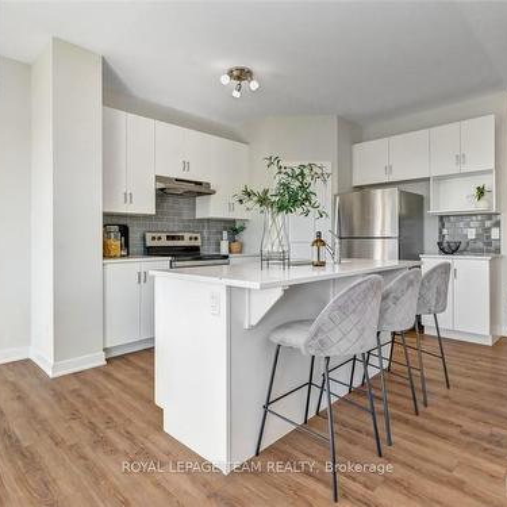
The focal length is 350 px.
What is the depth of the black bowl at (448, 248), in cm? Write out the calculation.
Edge pixels: (437, 244), (461, 244)
True span ≈ 29.0 cm
Span in pixels = 461 − 437 = 24 px
Depth = focal length × true span ÷ span in pixels = 350 × 29.0 ÷ 24 = 422.9 cm
